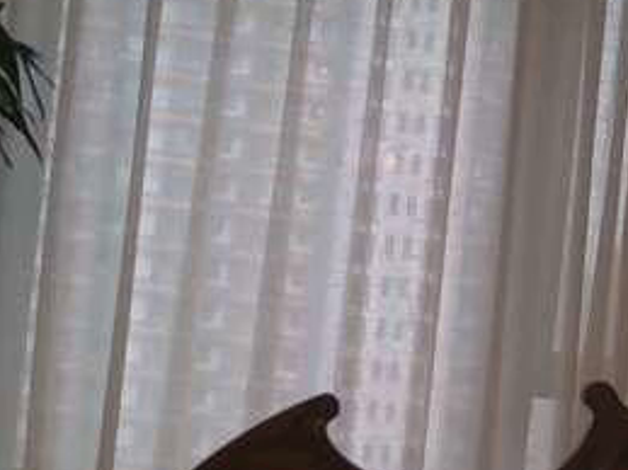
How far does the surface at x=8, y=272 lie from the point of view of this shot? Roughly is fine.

2.5 m.

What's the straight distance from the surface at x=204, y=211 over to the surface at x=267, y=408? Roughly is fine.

0.5 m.

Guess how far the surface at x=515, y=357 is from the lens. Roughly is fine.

2.5 m.

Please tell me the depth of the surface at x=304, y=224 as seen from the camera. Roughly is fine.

2.5 m.

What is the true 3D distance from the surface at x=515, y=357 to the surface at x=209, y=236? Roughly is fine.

0.8 m.

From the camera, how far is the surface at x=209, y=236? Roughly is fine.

2.5 m.

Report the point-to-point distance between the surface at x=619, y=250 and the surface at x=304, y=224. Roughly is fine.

0.8 m.

